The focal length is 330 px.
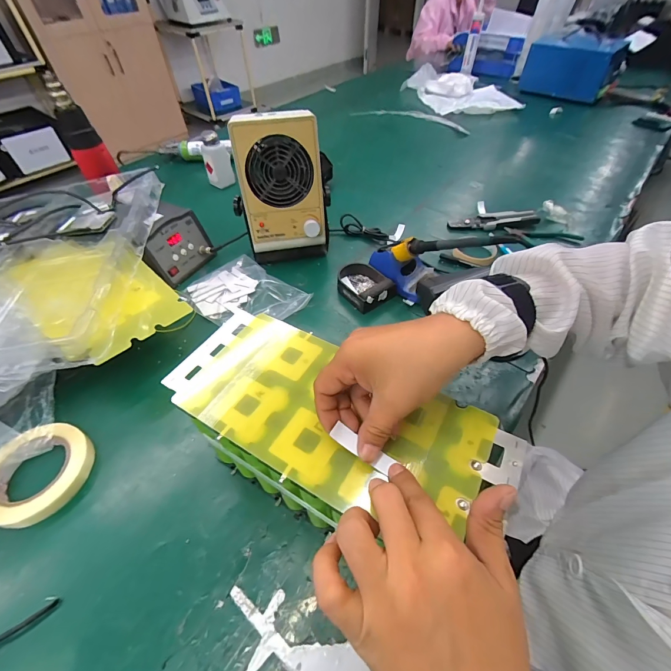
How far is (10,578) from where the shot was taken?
1.137ft

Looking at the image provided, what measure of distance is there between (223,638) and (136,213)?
0.607m

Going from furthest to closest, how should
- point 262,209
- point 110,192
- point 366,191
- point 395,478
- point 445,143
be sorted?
point 445,143, point 366,191, point 110,192, point 262,209, point 395,478

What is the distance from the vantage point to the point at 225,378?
13.19 inches

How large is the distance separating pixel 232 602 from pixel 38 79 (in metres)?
2.609

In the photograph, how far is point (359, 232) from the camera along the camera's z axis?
0.719 metres

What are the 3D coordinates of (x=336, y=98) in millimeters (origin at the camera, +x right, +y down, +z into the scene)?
(3, -864, 1212)

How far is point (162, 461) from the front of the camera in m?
0.421

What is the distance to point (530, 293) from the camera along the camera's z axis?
0.887 ft

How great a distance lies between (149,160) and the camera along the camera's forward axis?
92.7 centimetres

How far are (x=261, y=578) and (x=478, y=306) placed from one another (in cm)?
34.0

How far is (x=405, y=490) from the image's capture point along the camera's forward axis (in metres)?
0.239

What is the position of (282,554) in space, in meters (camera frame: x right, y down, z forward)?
(-0.057, 0.234, 0.356)

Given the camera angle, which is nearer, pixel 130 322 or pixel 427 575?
pixel 427 575

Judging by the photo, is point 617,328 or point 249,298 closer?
point 617,328

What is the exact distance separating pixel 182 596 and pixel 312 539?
0.137m

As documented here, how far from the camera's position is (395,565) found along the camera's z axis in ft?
0.611

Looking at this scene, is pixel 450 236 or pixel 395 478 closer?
pixel 395 478

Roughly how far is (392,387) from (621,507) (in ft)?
0.792

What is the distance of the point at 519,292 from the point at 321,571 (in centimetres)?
24.1

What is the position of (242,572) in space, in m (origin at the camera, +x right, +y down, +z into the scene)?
(-0.096, 0.245, 0.345)

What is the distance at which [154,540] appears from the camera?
0.368 metres

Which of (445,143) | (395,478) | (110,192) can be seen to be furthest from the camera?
(445,143)
